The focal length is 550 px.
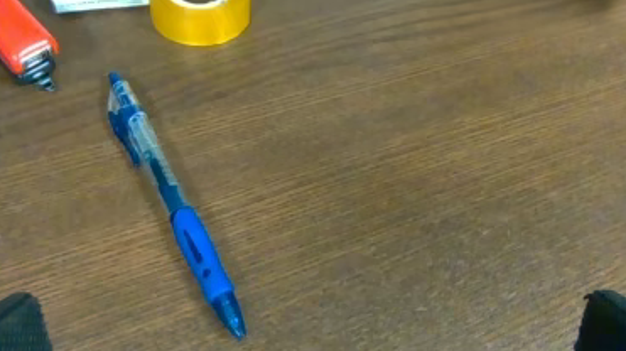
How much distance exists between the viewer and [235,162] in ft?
0.839

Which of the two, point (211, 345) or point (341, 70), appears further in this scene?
point (341, 70)

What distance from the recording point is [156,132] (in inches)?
10.27

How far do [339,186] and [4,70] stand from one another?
0.179 metres

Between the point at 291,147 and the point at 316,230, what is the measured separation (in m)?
0.045

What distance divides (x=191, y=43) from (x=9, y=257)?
13.8 cm

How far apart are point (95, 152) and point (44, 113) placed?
3.6 cm

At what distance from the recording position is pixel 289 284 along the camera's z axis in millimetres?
227

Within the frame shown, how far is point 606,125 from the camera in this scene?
0.950ft

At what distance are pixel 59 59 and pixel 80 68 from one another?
0.043 feet

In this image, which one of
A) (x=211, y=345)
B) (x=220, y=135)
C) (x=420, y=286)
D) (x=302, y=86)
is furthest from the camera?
(x=302, y=86)

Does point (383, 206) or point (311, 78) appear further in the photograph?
point (311, 78)

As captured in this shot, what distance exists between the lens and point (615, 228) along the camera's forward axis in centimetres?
25.5

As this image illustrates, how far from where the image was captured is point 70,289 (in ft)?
0.713

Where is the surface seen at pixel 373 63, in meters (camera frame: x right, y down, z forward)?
(0.034, -0.062, 0.300)

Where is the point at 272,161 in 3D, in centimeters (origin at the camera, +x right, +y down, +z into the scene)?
(-1.9, -0.7, 25.8)

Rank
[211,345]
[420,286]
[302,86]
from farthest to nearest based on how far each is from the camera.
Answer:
[302,86]
[420,286]
[211,345]

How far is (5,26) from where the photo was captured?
9.77 inches

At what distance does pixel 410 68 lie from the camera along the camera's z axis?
0.300 metres

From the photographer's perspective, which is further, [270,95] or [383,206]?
[270,95]

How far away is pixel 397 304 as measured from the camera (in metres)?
0.226

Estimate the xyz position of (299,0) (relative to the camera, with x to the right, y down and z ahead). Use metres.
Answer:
(-0.008, -0.105, 0.323)

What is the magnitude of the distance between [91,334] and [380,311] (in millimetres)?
110
